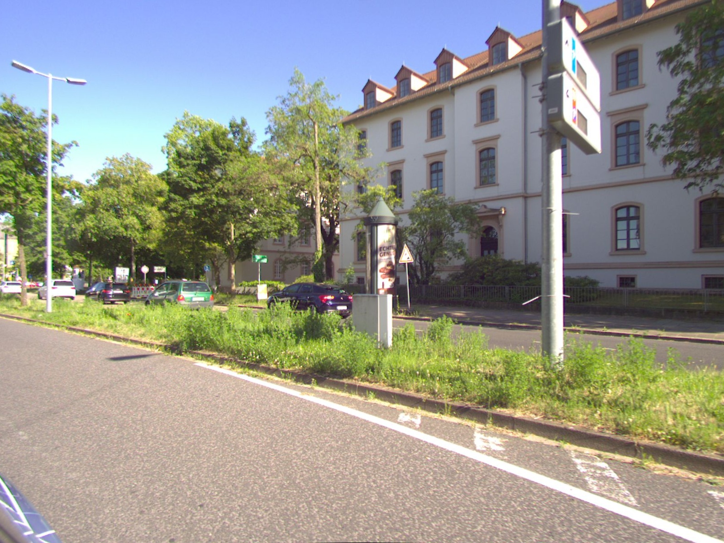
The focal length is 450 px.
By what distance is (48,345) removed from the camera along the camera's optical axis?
1039cm

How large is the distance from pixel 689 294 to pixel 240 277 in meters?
37.9

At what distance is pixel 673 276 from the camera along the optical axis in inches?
812

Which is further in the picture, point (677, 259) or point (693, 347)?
point (677, 259)

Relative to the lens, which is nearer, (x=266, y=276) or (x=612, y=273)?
(x=612, y=273)

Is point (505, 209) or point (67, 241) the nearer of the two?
point (505, 209)

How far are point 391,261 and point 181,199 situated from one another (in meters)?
17.9

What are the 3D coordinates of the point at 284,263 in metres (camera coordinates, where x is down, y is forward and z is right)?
(-0.69, 40.26, -6.87)

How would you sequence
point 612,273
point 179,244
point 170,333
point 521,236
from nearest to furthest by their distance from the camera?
1. point 170,333
2. point 612,273
3. point 521,236
4. point 179,244

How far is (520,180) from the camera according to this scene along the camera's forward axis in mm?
25599

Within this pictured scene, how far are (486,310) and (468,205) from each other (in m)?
8.43

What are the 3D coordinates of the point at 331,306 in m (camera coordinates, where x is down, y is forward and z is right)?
(1.29, 17.02, -1.13)

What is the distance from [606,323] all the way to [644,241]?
14.4 meters

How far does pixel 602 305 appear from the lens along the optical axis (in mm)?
18670

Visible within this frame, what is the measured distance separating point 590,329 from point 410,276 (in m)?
12.2

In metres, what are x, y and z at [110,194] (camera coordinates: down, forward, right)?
(-8.08, 48.91, -27.06)

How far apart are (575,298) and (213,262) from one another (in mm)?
35020

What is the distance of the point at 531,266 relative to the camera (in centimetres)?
2125

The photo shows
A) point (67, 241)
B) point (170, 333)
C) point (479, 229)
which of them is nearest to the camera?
point (170, 333)

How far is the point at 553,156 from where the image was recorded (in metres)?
5.30

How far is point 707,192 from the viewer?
65.7 feet

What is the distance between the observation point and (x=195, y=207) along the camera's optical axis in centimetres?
2936

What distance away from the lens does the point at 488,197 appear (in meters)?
26.8
